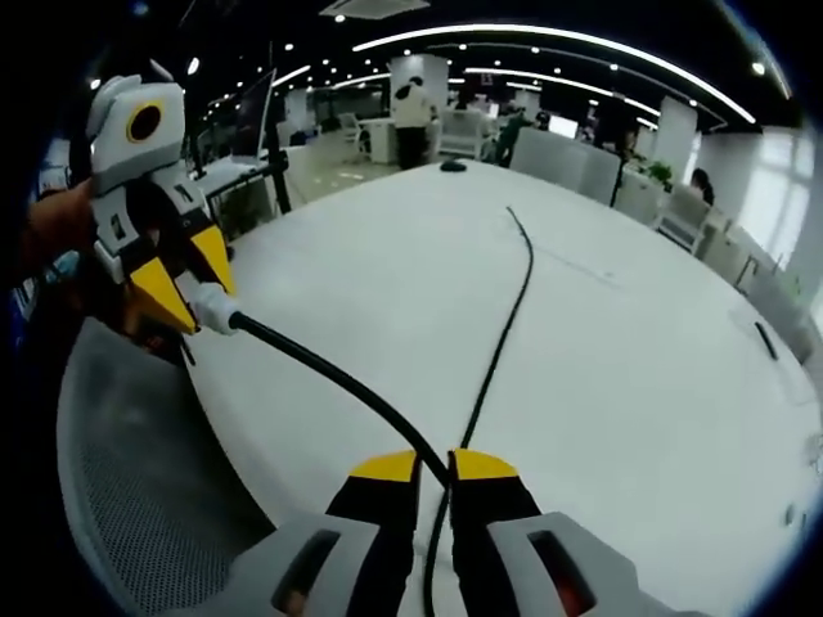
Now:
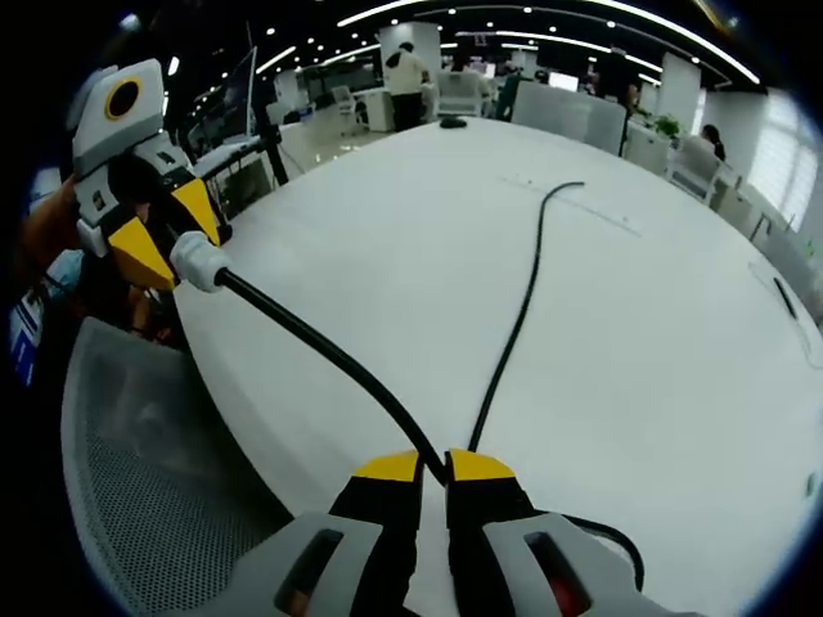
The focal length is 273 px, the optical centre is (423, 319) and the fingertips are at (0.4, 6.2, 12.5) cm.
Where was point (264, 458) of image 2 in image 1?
[251, 473]
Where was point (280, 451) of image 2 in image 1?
[267, 468]
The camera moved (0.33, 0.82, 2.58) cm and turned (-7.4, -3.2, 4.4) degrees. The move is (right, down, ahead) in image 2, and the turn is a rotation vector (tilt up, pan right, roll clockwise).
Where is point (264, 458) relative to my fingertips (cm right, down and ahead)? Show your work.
Same point in image 1: (251, 473)
Lens distortion: too large to triangulate
Estimated depth ≈ 18.5 cm
Right of the camera ≈ -13.9 cm
Down from the camera ≈ 12.1 cm
From the fingertips = (right, down, depth) - fingertips = (-13.9, 12.1, 18.5) - (0.4, 6.2, 12.5) = (-14.3, 5.9, 6.0) cm
Would closing now pinch that exact spot? no
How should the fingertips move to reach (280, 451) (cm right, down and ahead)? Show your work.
Same point in image 1: (267, 468)
Lens distortion: too large to triangulate
Estimated depth ≈ 19.0 cm
Right of the camera ≈ -12.2 cm
Down from the camera ≈ 11.3 cm
From the fingertips = (right, down, depth) - fingertips = (-12.2, 11.3, 19.0) - (0.4, 6.2, 12.5) = (-12.6, 5.1, 6.5) cm
Would closing now pinch that exact spot? no
